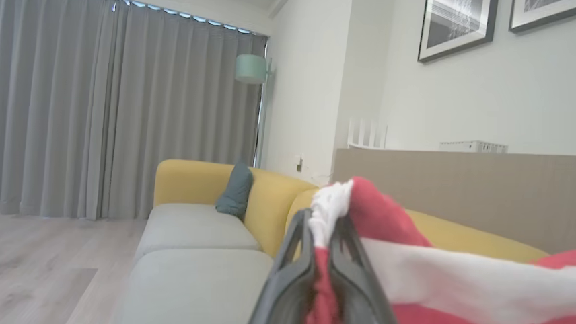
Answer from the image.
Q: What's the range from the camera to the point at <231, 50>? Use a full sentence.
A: From the viewpoint of this photo, the point at <231, 50> is 372.6cm away.
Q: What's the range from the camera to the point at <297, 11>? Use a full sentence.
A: From the viewpoint of this photo, the point at <297, 11> is 293.1cm away.
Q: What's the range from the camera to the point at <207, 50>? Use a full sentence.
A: From the viewpoint of this photo, the point at <207, 50> is 364.8cm away.
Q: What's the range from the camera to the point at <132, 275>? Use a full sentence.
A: From the viewpoint of this photo, the point at <132, 275> is 116.3cm away.
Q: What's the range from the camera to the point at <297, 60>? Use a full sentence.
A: From the viewpoint of this photo, the point at <297, 60> is 276.2cm away.
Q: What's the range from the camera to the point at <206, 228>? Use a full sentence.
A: From the viewpoint of this photo, the point at <206, 228> is 183.5cm away.
